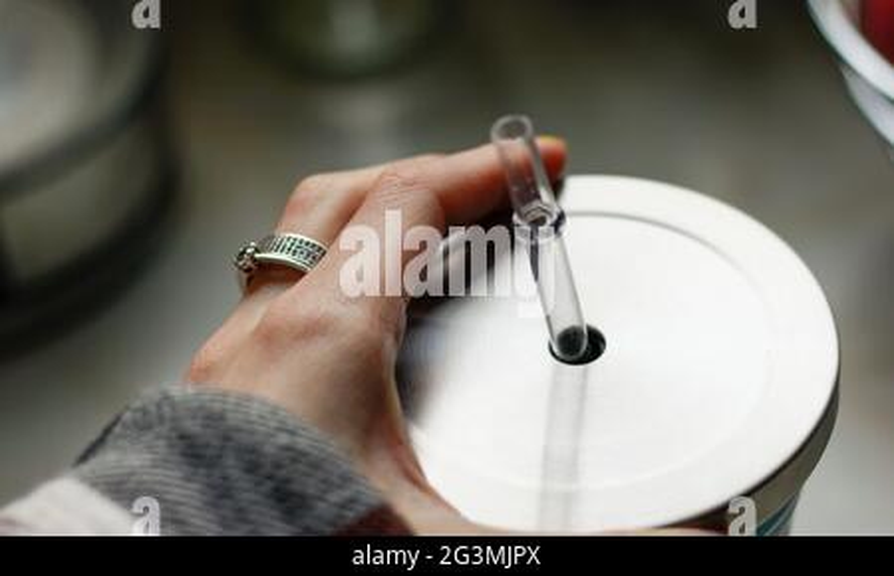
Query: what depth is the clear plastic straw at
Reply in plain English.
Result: Roughly 0.461 m.
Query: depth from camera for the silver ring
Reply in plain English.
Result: Close to 0.474 m.
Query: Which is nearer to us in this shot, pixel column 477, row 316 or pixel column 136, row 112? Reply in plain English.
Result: The nearer one is pixel column 477, row 316.
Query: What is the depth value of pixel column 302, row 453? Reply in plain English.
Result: About 0.404 m.
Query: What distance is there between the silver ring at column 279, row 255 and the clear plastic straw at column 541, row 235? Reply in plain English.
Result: The distance is about 0.060 m.
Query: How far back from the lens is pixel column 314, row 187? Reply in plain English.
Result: Its depth is about 0.494 m.
